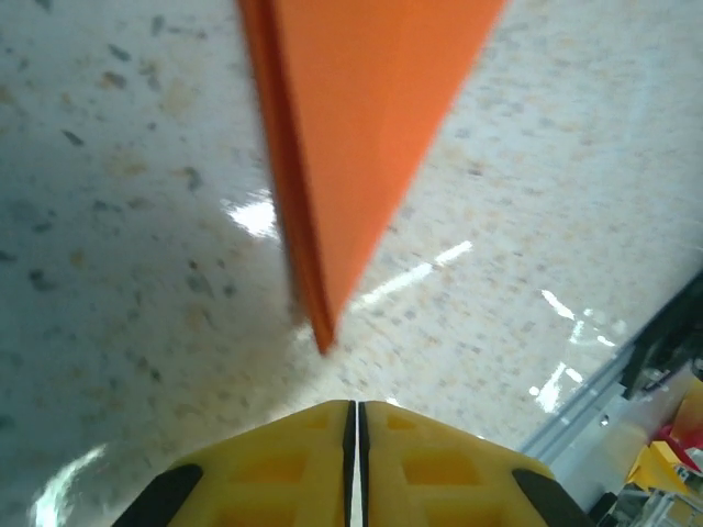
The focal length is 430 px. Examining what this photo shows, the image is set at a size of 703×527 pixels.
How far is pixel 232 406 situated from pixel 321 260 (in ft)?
0.117

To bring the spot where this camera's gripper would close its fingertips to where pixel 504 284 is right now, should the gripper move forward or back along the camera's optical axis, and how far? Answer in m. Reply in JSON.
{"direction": "forward", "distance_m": 0.048}

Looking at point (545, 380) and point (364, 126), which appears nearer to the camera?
point (364, 126)

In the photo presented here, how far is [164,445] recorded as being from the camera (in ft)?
0.268

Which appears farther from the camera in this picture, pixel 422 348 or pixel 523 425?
pixel 523 425

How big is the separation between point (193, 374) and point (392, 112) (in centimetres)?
6.2

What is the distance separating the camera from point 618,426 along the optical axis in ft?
1.331

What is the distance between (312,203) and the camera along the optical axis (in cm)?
7.8

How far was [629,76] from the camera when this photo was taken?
0.134 meters

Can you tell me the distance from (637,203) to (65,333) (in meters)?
0.213

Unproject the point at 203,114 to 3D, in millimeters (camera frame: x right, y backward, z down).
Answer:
(-21, -61, -21)

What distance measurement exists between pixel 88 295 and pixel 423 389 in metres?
0.103

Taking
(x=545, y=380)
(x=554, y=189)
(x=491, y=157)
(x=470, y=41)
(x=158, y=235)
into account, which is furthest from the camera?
(x=545, y=380)

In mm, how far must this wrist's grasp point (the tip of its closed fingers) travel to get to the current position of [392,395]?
35

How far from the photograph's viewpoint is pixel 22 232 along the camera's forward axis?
53mm

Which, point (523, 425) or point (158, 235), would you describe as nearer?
point (158, 235)

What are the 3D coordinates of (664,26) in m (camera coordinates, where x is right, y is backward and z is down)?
(0.098, -0.133, -0.074)

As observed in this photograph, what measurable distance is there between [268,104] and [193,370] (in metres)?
0.049

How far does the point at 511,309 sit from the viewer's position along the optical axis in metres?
0.152

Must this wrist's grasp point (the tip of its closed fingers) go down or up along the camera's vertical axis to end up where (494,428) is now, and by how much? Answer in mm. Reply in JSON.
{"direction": "down", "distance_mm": 42}

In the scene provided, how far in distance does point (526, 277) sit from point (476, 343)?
2.9 centimetres

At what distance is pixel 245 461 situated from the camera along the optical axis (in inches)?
2.57

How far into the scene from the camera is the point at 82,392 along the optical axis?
0.067m

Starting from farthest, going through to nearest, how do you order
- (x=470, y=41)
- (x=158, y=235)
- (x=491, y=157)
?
(x=491, y=157)
(x=470, y=41)
(x=158, y=235)

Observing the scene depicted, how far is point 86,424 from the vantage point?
2.74 inches

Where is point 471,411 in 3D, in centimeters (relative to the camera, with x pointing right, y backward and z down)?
(4.8, -17.0, 5.9)

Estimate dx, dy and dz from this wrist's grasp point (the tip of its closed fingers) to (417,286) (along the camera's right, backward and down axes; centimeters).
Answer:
(1.6, -1.8, -2.8)
